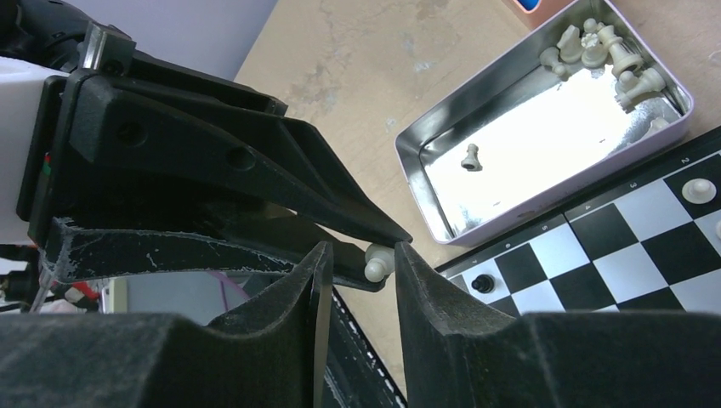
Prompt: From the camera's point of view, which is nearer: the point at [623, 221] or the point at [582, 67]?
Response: point at [623, 221]

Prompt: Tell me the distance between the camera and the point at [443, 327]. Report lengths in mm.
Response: 63

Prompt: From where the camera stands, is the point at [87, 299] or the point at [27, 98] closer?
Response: point at [27, 98]

